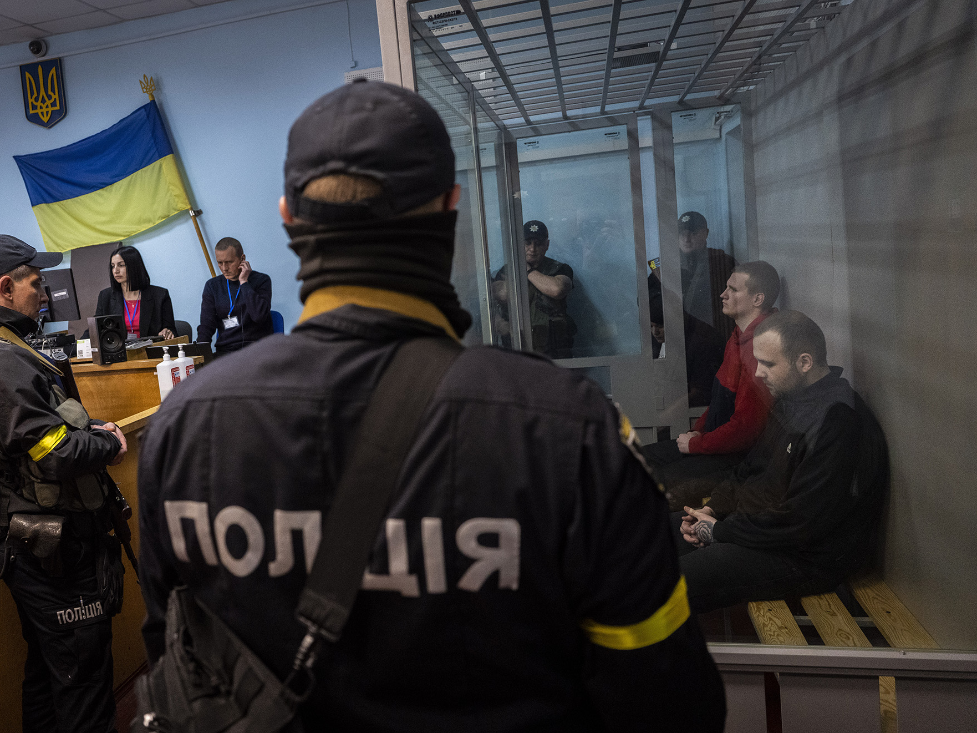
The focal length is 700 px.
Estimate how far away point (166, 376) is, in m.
3.314
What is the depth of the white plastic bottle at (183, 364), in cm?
341.4
